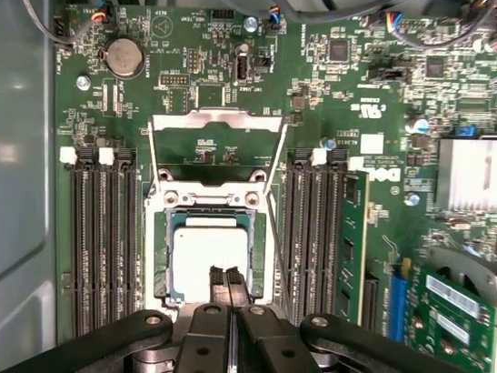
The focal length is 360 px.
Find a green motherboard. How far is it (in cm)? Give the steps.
Location: (340, 90)
Opposite edges: (58, 173), (438, 175)
Apparent size = sqrt((438 - 58)**2 + (175 - 173)**2) = 380 px
Actual size ~ 22.8 cm
Depth = focal length * actual size / apparent size = 360 * 22.8 / 380 = 21.6 cm
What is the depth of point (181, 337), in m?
0.11
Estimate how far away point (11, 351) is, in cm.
17.8
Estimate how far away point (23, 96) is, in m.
0.18
